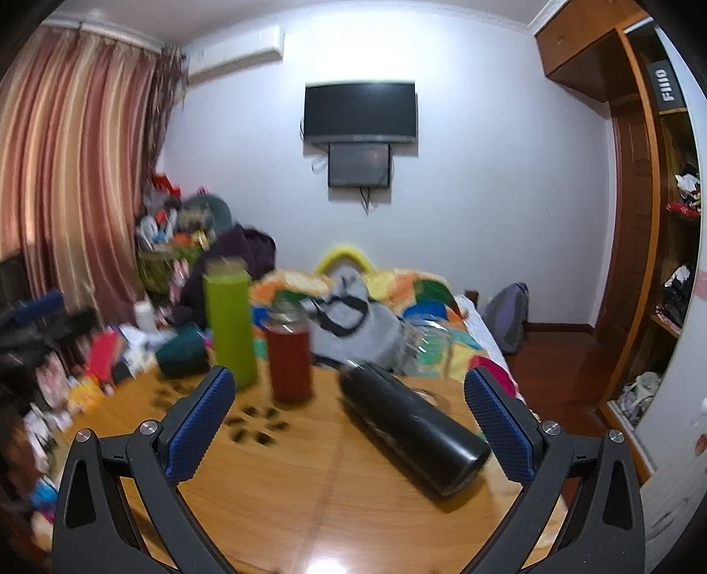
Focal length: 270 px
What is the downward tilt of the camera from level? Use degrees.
approx. 13°
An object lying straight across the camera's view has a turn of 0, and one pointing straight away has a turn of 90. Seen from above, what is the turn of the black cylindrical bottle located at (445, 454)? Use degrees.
approx. 58°
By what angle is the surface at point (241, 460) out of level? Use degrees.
approx. 0°
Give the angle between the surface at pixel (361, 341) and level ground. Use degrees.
approx. 19°
